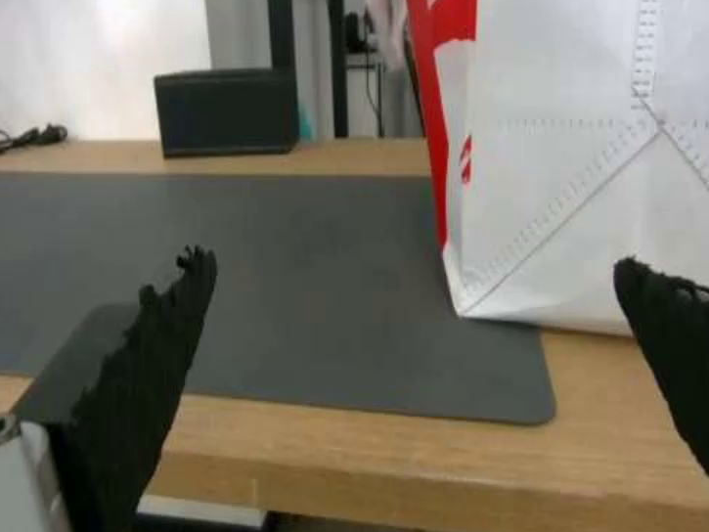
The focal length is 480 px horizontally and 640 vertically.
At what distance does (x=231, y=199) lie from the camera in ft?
1.858

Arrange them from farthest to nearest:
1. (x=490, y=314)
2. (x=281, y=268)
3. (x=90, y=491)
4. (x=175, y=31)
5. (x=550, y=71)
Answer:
1. (x=175, y=31)
2. (x=281, y=268)
3. (x=490, y=314)
4. (x=550, y=71)
5. (x=90, y=491)

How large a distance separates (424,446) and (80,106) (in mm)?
959

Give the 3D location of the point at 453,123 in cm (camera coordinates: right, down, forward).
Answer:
(6.1, -6.6, 29.3)

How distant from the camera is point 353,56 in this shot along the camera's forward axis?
76.96 inches

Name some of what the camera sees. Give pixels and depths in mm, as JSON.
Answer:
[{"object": "dark grey mat", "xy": [294, 273], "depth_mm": 394}, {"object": "takeout bag", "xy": [647, 112], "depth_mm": 240}]

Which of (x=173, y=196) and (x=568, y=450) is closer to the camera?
(x=568, y=450)

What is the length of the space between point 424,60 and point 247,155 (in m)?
0.484

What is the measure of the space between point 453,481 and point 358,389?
0.226ft

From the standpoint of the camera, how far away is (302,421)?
251 mm

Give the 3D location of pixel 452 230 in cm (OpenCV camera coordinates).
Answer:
(6.4, -1.8, 31.0)

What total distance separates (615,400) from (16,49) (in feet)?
3.660

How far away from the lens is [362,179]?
608mm

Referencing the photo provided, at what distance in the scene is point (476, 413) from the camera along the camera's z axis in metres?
0.245

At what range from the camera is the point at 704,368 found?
0.092m

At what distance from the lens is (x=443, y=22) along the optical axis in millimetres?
292

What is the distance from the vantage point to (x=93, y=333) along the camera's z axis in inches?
3.60

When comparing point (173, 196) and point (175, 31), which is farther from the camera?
point (175, 31)
